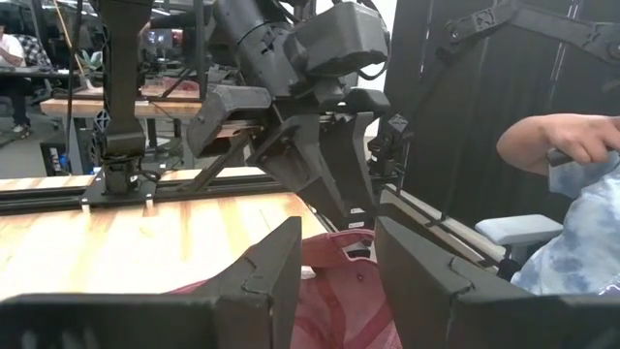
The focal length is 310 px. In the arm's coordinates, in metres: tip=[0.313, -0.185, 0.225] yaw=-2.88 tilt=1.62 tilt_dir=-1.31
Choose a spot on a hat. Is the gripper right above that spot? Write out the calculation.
Hat: at (338, 291)
Where the gripper would land: below the image
Error right in the image: about 0.020 m
Error up in the image: about 0.156 m
Image right, in the arm's axes = (cos(yaw), sin(yaw)) = (cos(-2.88), sin(-2.88)) = (-0.966, -0.259)
Image up, in the arm's axes = (-sin(yaw), cos(yaw)) = (0.259, -0.966)
Move = error right * image right + error up * image up = 0.020 * (-0.966, -0.259) + 0.156 * (0.259, -0.966) = (0.021, -0.156) m
Goal = tip + move = (0.313, -0.185) + (0.021, -0.156) = (0.334, -0.341) m
Distance to move = sqrt(0.021^2 + (-0.156)^2) = 0.157 m
Lined up (within 0.02 m)? 0.157 >= 0.02, so no
